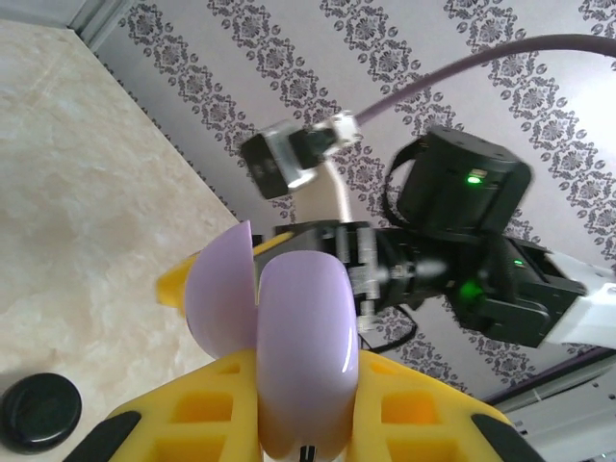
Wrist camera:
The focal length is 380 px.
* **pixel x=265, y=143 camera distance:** 22.3 centimetres
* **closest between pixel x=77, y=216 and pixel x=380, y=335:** pixel x=77, y=216
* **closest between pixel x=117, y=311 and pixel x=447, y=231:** pixel x=447, y=231
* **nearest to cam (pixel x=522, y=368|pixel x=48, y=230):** pixel x=48, y=230
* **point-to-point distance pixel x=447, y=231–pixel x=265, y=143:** 12.7 centimetres
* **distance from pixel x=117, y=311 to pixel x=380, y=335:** 54.0 centimetres
